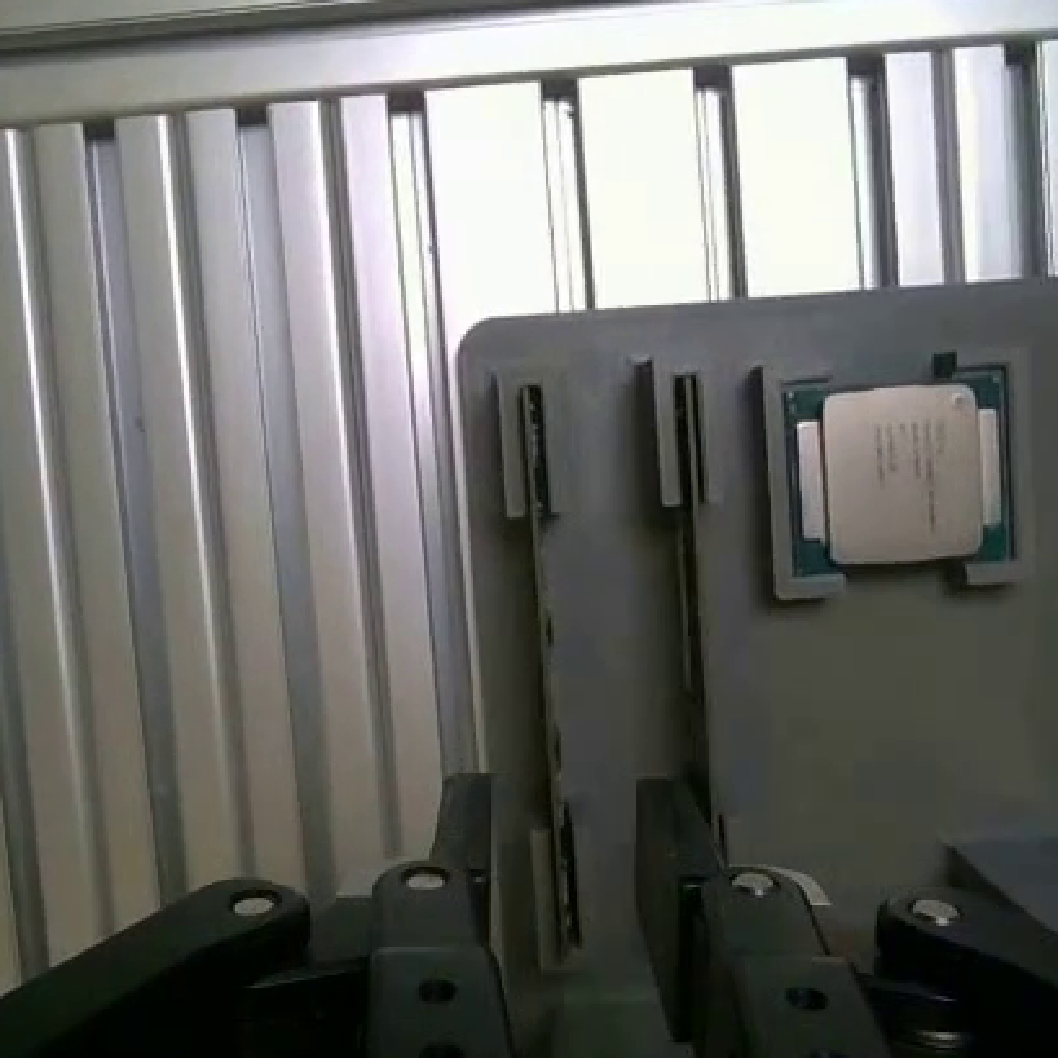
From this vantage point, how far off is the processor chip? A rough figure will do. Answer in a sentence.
The processor chip is at a depth of 243 millimeters.
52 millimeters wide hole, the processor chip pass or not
Yes.
